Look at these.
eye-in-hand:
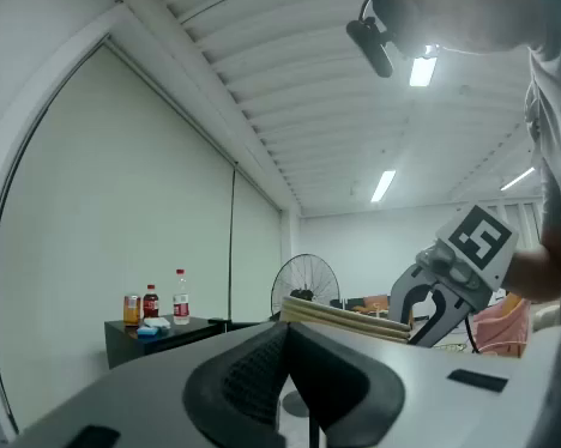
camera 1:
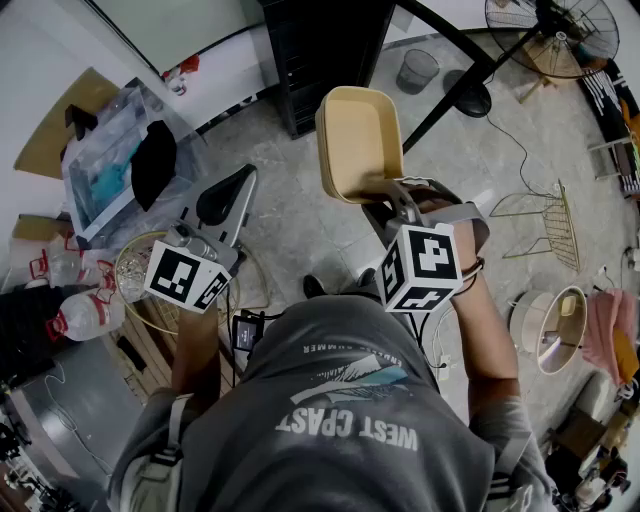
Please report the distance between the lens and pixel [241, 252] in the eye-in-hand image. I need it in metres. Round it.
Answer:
2.1
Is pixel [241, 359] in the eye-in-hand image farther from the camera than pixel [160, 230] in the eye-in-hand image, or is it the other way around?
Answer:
pixel [160, 230] in the eye-in-hand image
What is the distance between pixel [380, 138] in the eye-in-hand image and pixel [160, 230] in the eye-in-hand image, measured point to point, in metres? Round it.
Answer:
2.7
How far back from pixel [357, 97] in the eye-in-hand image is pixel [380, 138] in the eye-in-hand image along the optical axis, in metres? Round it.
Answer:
0.6
